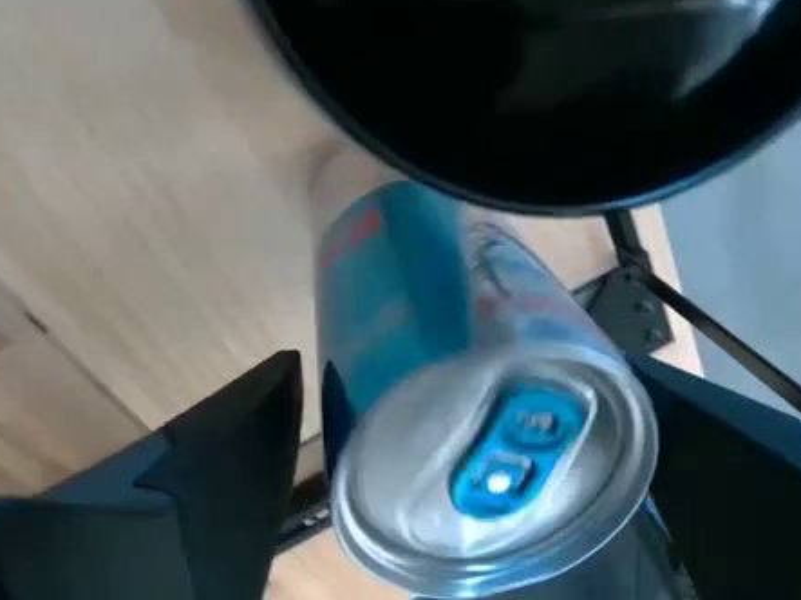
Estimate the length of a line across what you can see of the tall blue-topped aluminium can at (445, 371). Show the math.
Real size ~ 4.5 cm
Edges: (322, 379), (622, 361)
Size in the image = sqrt((622 - 322)**2 + (379 - 361)**2) = 301 px
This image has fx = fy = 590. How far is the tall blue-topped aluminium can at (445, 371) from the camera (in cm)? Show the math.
Distance = focal length * real size / size in the image = 590 * 4.5 / 301 = 8.8 cm
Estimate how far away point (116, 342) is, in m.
0.216
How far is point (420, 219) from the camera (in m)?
0.111
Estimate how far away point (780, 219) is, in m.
1.460
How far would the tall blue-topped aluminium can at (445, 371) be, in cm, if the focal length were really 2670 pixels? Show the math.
Distance = focal length * real size / size in the image = 2670 * 4.5 / 301 = 39.9 cm
